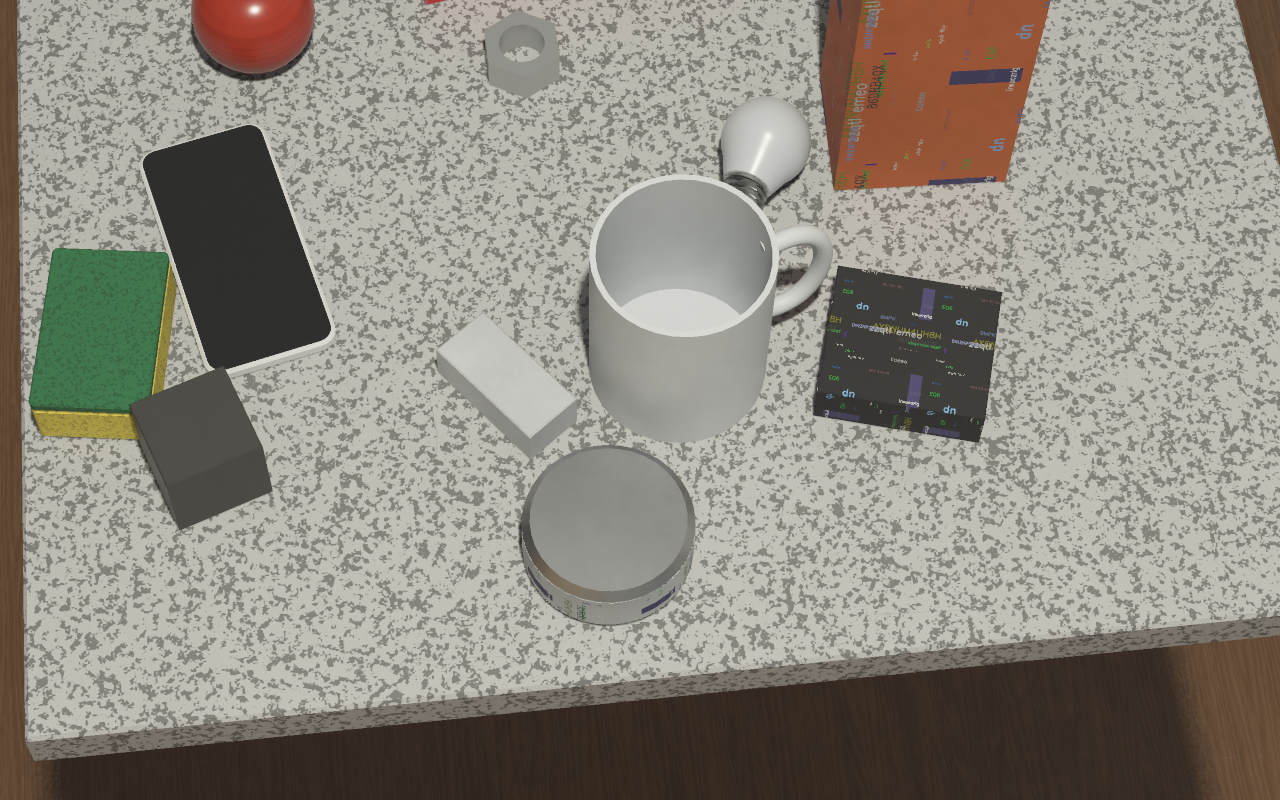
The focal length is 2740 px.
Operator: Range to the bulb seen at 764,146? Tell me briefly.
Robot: Somewhere near 142cm.
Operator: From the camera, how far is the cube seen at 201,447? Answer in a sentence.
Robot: It's about 133cm away.
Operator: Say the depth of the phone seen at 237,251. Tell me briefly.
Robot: Estimated at 143cm.
